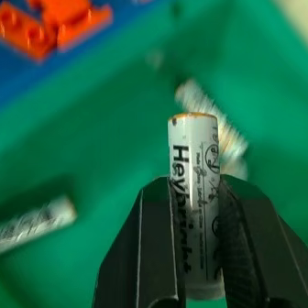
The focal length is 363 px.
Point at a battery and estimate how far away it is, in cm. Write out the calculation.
Location: (196, 202)
Endpoints: (192, 113), (200, 299)
Size in the image = sqrt((200 - 192)^2 + (299 - 113)^2) = 186 px
Actual size: about 4.6 cm
Depth = focal length * actual size / size in the image = 363 * 4.6 / 186 = 9.0 cm
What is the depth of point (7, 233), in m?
0.162
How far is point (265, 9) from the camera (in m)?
0.134
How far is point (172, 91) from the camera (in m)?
0.185
